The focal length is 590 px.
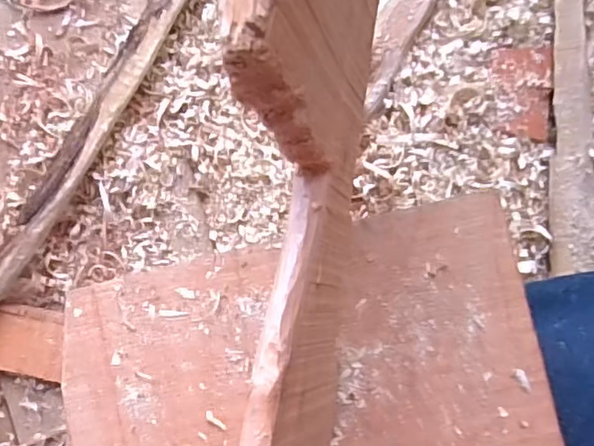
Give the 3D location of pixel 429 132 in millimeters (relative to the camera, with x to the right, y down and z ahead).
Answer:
(92, -61, 412)

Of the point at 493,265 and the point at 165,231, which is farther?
the point at 165,231

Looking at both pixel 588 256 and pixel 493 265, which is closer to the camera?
pixel 493 265

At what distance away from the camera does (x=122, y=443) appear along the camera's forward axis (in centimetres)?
24.4

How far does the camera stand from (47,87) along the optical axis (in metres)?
0.424

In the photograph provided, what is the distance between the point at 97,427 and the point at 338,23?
0.187 meters

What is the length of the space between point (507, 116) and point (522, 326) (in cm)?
20.9

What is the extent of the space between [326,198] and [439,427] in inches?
4.33

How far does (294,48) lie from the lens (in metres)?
0.156

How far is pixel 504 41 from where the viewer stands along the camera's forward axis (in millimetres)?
411

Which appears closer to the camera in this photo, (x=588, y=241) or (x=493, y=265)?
(x=493, y=265)

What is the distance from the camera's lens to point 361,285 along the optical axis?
0.805 feet

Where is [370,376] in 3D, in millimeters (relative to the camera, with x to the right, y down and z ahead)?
(30, 64, 241)

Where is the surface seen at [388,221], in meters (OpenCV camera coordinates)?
(0.039, 0.000, 0.248)

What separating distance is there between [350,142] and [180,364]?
0.116 metres

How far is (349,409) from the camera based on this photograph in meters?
0.239

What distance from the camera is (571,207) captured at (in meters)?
0.398

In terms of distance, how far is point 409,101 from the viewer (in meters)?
0.413

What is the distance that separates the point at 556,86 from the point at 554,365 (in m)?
0.216

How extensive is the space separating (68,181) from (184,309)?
196 millimetres

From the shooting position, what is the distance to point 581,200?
15.69 inches
